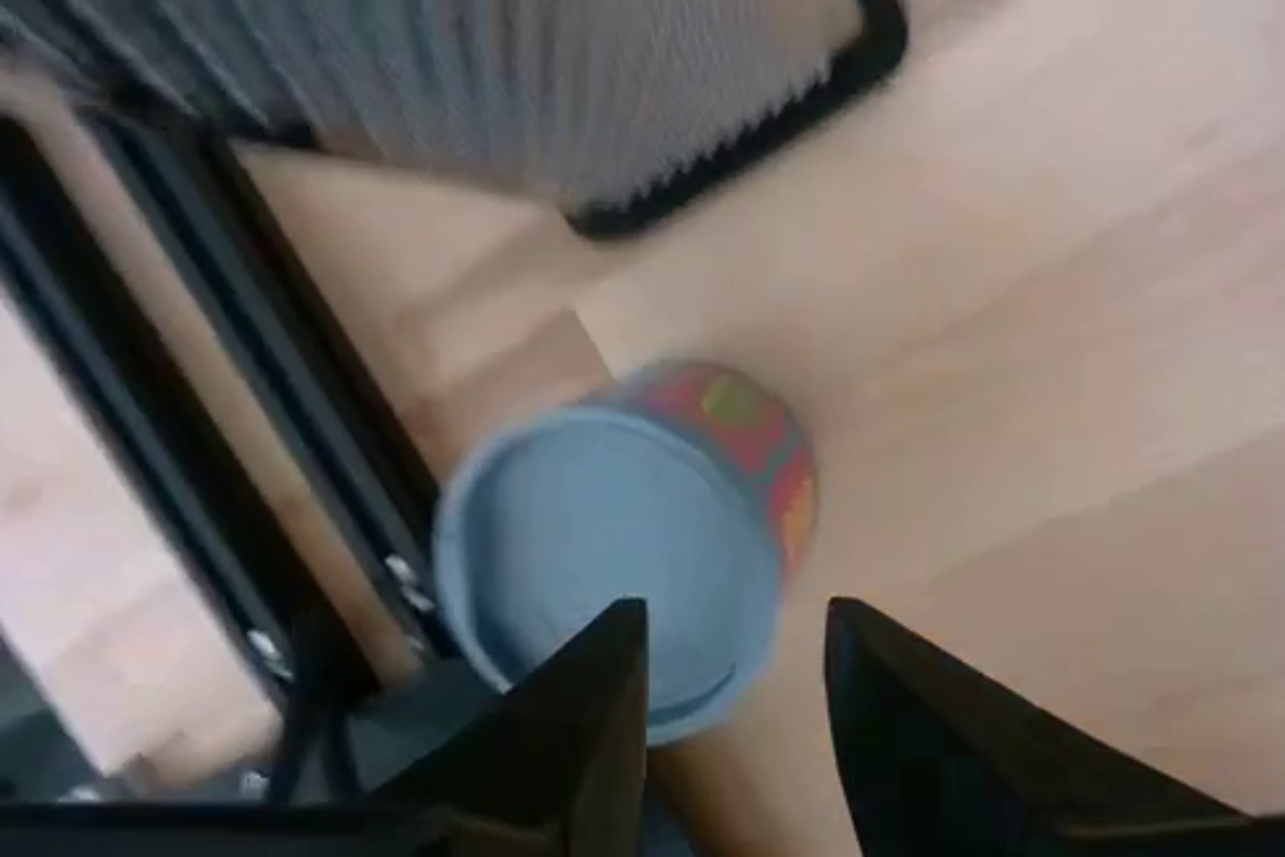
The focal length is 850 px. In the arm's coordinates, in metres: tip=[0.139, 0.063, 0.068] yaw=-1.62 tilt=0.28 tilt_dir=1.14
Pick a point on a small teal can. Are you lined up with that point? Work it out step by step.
Small teal can: pixel (637, 498)
Spot straight below the gripper: (768, 546)
Error right in the picture ≈ -0.022 m
Error up in the picture ≈ 0.007 m
Picture right, in the arm's axes = (cos(yaw), sin(yaw)) = (cos(-1.62), sin(-1.62)) = (-0.049, -0.999)
Picture up, in the arm's axes = (-sin(yaw), cos(yaw)) = (0.999, -0.049)
Move = error right × picture right + error up × picture up = -0.022 × (-0.049, -0.999) + 0.007 × (0.999, -0.049) = (0.008, 0.022) m
Goal = tip + move = (0.139, 0.063) + (0.008, 0.022) = (0.147, 0.085) m
Length of the move = √(0.008² + 0.022²) = 0.023 m
Lined up (within 0.02 m)? 0.023 ≥ 0.02, so no
